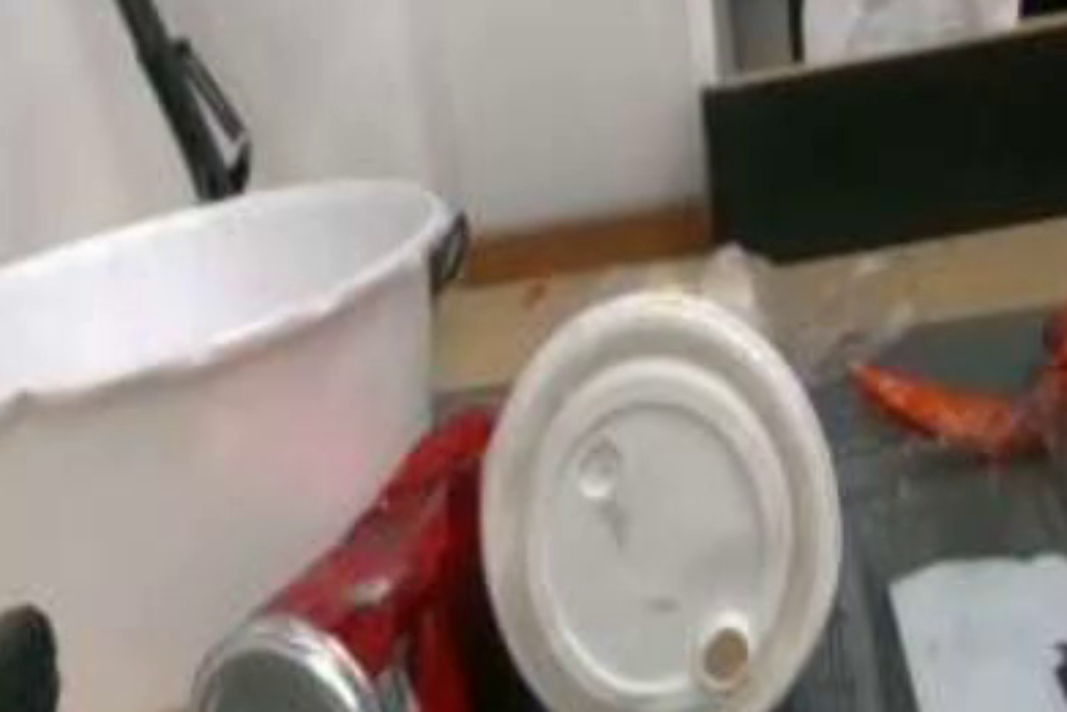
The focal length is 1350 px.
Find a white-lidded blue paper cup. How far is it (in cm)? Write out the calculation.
Location: (656, 519)
Endpoints: (481, 527), (841, 527)
Apparent size = 841 − 481 = 360 px
Physical size ≈ 8.9 cm
Depth = focal length × physical size ÷ apparent size = 1350 × 8.9 ÷ 360 = 33.4 cm
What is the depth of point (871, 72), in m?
0.702
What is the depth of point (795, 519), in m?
0.329
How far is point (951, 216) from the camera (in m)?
0.721
